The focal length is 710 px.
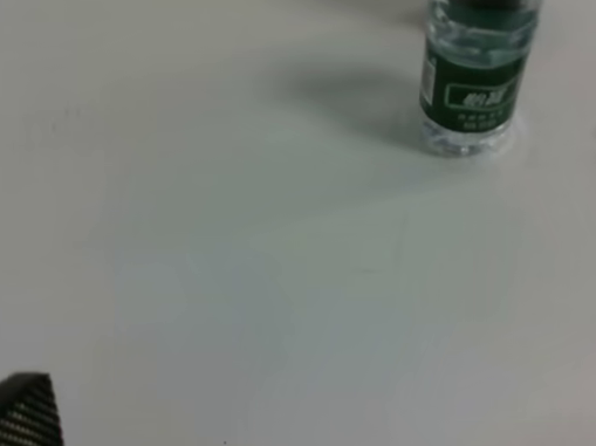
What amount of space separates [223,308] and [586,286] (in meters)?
0.192

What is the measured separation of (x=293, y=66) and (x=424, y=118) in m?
0.105

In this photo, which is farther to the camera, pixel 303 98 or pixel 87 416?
pixel 303 98

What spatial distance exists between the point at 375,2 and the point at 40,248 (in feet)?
0.968

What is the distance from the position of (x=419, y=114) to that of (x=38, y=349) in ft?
0.871

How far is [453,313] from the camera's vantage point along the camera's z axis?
368 millimetres

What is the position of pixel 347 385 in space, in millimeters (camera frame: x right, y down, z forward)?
(24, 80, 346)

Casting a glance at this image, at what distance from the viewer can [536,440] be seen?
12.85 inches

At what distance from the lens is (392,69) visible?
483 mm

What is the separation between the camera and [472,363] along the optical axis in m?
0.351

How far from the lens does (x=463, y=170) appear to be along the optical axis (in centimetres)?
42.7

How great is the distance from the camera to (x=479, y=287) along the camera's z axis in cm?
37.7

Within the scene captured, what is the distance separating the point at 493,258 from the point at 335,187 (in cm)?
10.0

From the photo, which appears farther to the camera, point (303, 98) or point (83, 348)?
point (303, 98)

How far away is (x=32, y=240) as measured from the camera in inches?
16.03

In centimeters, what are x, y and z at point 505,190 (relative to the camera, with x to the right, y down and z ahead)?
(12.2, -1.9, 41.6)

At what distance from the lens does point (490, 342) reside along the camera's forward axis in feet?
1.171

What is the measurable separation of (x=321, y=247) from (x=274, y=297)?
0.134 feet

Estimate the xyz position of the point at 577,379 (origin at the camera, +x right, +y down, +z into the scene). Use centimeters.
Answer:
(13.6, 7.6, 34.3)

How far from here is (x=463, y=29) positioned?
37.2 centimetres
